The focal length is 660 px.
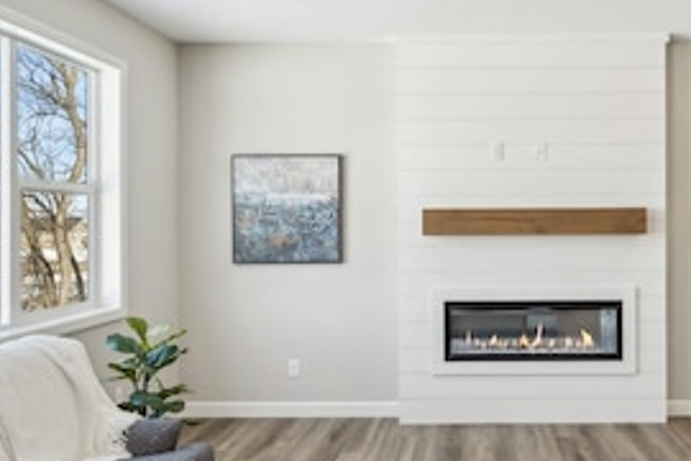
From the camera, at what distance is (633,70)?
162 inches

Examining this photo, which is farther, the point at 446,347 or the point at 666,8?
the point at 446,347

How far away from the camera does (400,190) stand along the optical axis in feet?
14.7

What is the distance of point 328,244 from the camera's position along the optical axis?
4.71 metres

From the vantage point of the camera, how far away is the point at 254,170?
15.7ft

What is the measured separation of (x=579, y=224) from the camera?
4.15 metres

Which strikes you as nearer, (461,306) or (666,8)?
(666,8)

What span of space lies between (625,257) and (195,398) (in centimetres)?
312

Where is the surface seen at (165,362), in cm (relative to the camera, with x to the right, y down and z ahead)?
(-79, 61, 333)

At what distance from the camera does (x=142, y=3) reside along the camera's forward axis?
402 centimetres

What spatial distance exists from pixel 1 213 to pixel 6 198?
76mm

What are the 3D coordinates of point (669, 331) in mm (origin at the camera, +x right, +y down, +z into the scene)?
(2256, 703, 4255)

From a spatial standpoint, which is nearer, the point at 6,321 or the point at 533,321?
the point at 6,321

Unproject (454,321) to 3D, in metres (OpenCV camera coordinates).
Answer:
(0.79, 0.62, 4.51)

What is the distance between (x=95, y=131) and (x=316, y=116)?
4.42 feet

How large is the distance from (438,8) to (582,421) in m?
2.82

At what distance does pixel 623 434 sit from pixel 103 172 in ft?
11.8

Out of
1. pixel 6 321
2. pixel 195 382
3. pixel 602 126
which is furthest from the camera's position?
pixel 195 382

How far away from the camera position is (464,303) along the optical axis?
4.43m

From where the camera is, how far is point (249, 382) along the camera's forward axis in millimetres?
4870

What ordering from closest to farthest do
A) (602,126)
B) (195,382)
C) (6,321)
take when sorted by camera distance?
(6,321) < (602,126) < (195,382)

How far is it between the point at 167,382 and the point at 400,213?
1948 mm

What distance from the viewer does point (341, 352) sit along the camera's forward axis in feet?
15.5
